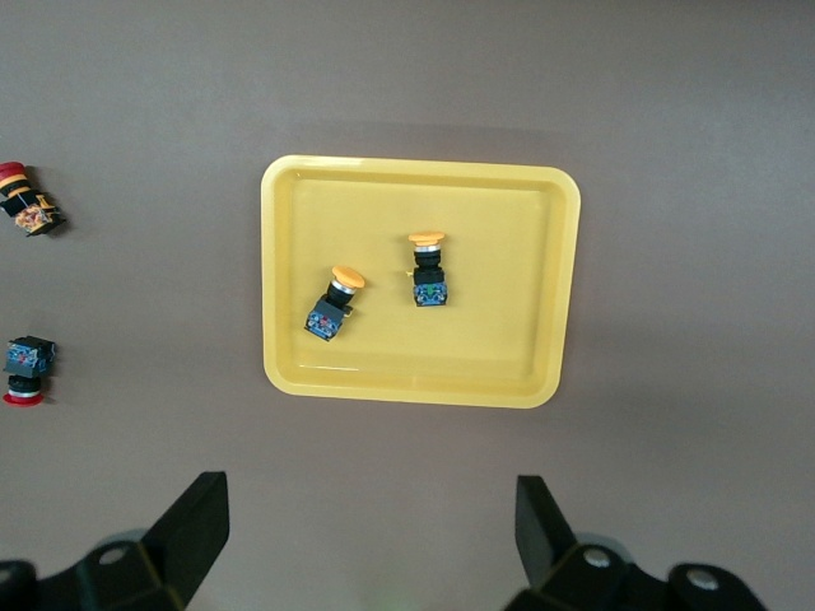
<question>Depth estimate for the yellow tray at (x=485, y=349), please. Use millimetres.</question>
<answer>I'd say 574 millimeters.</answer>
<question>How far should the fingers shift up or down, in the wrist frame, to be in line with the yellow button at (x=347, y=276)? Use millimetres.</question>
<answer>Target offset 50 millimeters up.</answer>
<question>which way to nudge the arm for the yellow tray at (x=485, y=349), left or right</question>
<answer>The yellow tray at (x=485, y=349)? right.</answer>
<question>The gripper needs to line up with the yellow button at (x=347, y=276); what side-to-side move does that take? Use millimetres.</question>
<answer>54 millimeters to the left.</answer>
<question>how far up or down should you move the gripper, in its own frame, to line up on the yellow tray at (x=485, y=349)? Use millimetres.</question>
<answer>Shift 36 millimeters down.</answer>
